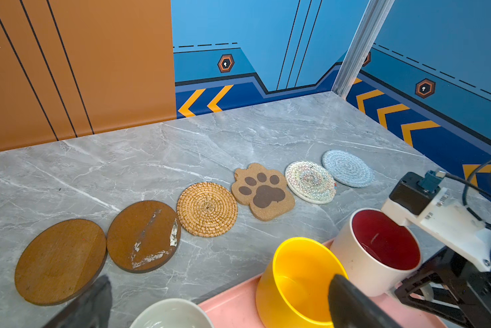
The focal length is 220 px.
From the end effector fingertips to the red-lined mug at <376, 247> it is 33.6 centimetres.
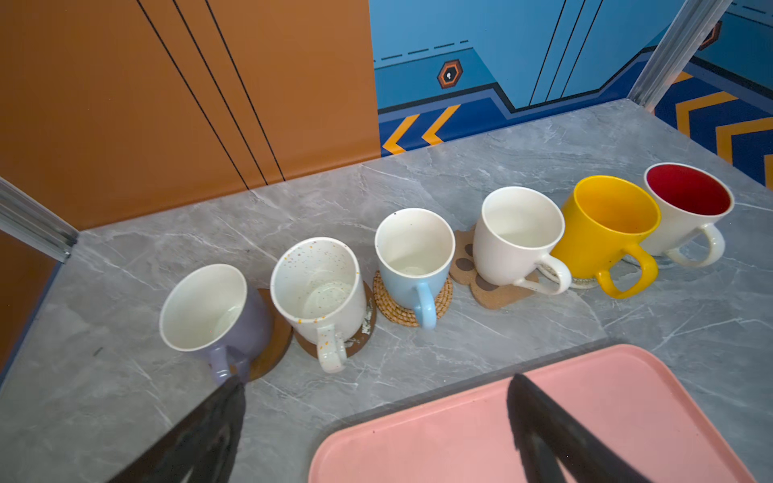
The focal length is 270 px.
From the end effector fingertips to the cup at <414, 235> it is 23.7 centimetres.
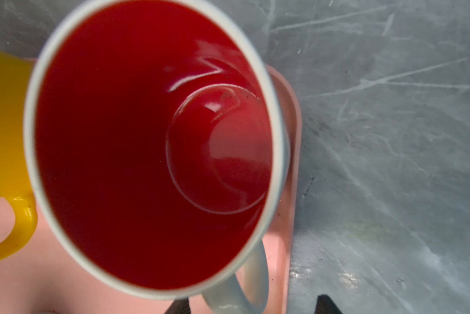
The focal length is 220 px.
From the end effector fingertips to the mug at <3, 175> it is 14.6 centimetres.
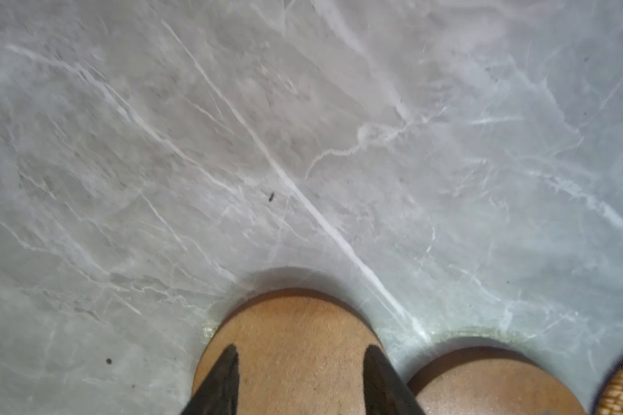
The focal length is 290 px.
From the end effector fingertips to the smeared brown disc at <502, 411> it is 13.3 centimetres.
